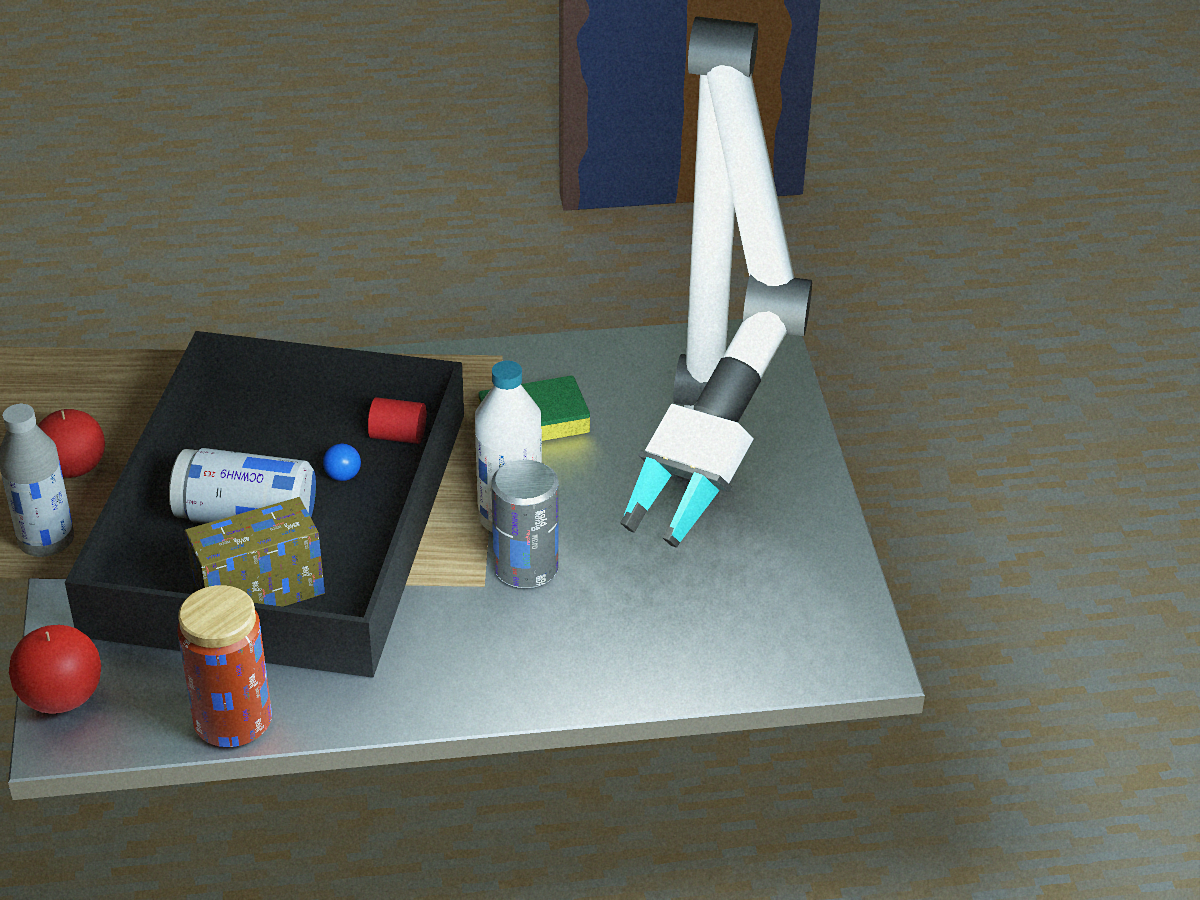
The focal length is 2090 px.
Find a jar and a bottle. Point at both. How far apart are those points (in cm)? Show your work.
Jar: at (224, 666), depth ~ 187.5 cm
Bottle: at (34, 485), depth ~ 207.7 cm
Offset across the image ~ 27.5 cm
Depth offset = 207.7 - 187.5 = 20.2 cm
Distance = sqrt(offset across the image**2 + depth offset**2) = sqrt(27.5**2 + 20.2**2) = 34.1 cm
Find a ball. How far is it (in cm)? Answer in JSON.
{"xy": [341, 462], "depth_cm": 220.1}
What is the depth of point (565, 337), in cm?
242.7
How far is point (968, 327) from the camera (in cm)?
348.9
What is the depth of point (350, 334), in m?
3.455
